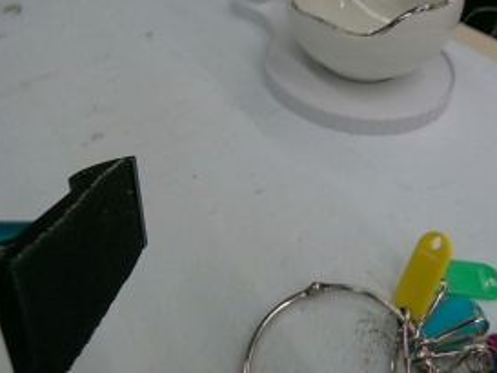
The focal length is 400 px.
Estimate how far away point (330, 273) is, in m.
0.219
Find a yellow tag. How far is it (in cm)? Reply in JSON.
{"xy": [428, 262], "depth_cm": 19.8}
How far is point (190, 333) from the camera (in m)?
0.193
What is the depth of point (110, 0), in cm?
43.8
